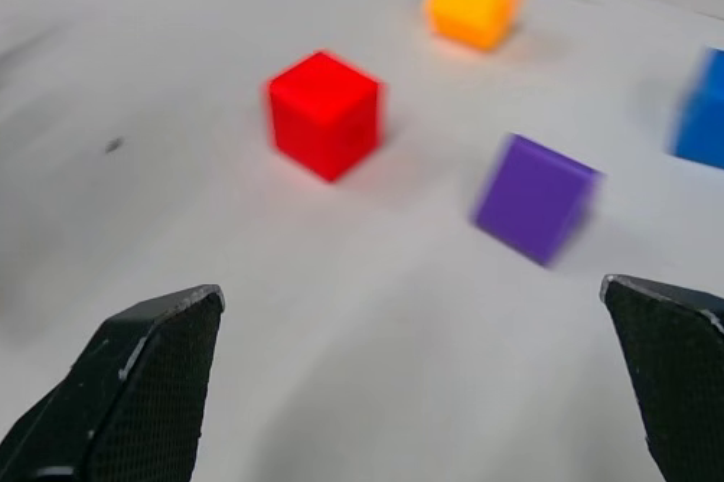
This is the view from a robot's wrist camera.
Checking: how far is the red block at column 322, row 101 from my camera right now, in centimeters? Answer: ~18.3 cm
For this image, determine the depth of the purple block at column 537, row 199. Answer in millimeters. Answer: ~172 mm
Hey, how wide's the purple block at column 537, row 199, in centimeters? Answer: ~2.9 cm
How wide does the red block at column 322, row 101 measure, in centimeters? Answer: ~4.3 cm
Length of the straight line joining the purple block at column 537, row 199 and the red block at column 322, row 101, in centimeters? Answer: ~7.4 cm
